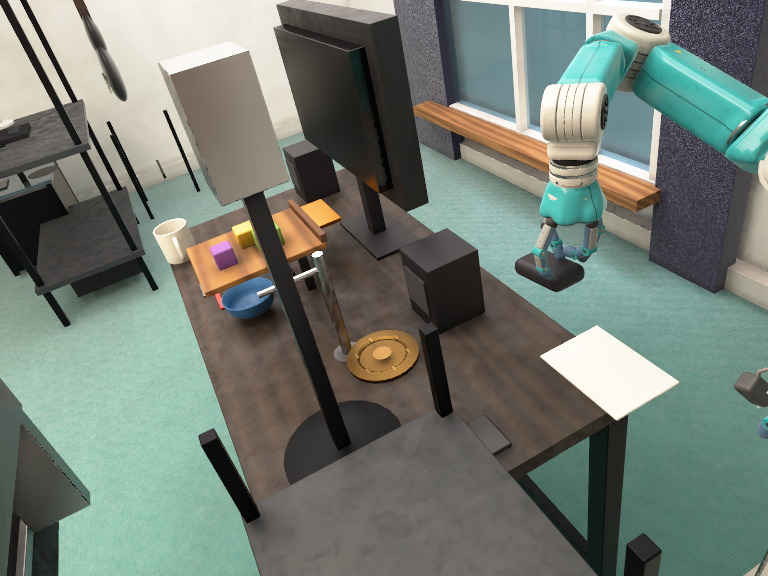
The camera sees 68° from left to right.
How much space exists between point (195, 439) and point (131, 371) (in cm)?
60.1

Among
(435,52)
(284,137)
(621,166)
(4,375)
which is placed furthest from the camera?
(284,137)

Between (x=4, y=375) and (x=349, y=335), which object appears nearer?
(x=349, y=335)

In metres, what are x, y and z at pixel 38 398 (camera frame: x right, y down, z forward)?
(-1.474, 0.471, 2.424)

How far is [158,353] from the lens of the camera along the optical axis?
8.258 feet

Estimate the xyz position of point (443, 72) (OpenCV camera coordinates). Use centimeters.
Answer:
(33.9, -122.9, 324.1)

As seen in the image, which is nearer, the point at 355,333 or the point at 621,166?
the point at 355,333

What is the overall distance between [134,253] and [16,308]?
880 millimetres

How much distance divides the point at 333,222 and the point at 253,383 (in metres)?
0.450

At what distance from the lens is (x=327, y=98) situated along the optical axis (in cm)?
120.1

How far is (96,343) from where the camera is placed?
2678 millimetres

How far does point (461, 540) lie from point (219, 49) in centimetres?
64.7

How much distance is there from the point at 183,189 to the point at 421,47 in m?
1.936

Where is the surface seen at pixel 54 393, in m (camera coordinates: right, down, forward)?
(-1.409, 0.451, 2.430)

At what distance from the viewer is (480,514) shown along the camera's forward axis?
758 mm

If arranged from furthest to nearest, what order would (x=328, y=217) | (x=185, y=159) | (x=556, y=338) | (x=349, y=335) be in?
1. (x=185, y=159)
2. (x=328, y=217)
3. (x=349, y=335)
4. (x=556, y=338)

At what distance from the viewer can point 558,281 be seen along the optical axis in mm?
798

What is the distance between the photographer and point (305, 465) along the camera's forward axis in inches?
35.14

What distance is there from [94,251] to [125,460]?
4.317 feet

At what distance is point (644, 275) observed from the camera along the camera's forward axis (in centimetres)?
230.0

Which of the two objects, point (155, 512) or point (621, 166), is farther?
point (621, 166)

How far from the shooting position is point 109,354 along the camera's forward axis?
258.4 cm

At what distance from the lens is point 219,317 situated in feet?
4.272
